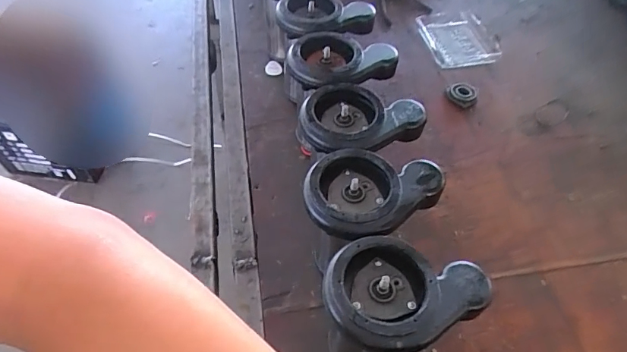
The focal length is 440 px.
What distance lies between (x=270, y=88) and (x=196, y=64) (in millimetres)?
171

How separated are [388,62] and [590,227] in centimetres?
43.6

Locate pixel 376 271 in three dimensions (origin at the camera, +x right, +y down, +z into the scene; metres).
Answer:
(0.068, 0.104, 0.476)

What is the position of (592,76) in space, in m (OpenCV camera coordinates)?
(0.639, -0.229, 0.998)

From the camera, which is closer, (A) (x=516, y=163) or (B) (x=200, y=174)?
(B) (x=200, y=174)

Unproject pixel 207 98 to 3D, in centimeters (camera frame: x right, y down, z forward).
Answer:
(-21.9, -16.1, 90.0)

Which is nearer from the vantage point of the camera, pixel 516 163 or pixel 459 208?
pixel 459 208

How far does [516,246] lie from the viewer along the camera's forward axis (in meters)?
0.697

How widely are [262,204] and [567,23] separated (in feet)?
3.107

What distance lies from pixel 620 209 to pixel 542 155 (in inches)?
6.10

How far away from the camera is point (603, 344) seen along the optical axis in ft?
1.968

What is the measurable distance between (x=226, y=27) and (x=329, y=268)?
2.314ft

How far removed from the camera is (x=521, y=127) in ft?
2.910

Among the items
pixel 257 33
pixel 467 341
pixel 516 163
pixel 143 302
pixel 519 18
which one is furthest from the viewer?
pixel 519 18

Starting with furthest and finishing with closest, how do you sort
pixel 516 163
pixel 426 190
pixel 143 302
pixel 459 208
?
pixel 516 163, pixel 459 208, pixel 426 190, pixel 143 302

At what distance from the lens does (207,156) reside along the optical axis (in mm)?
773

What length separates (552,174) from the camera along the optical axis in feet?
2.602

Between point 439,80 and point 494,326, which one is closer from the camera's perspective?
point 494,326

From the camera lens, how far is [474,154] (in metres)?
0.817

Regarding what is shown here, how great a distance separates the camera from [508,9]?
3.737 feet

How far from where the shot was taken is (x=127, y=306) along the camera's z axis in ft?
0.630

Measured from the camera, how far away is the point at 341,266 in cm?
45.0

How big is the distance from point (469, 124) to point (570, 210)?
0.242m
